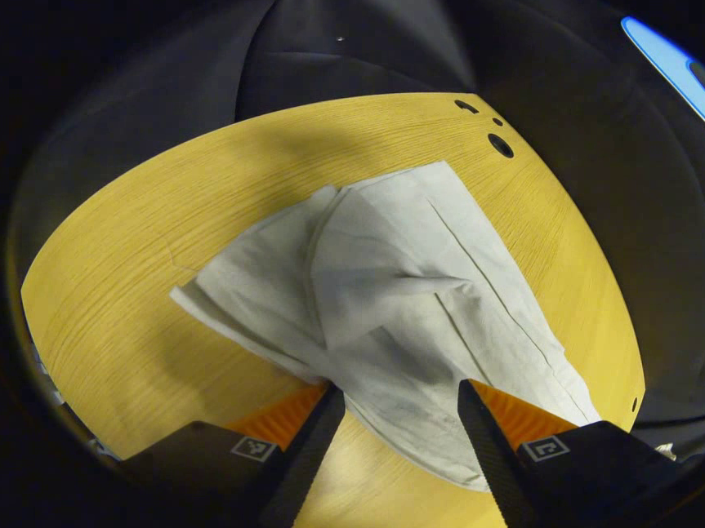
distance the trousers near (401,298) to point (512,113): 47.1 cm
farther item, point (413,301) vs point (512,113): point (512,113)
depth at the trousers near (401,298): 15.6 cm
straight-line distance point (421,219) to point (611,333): 42.3 cm
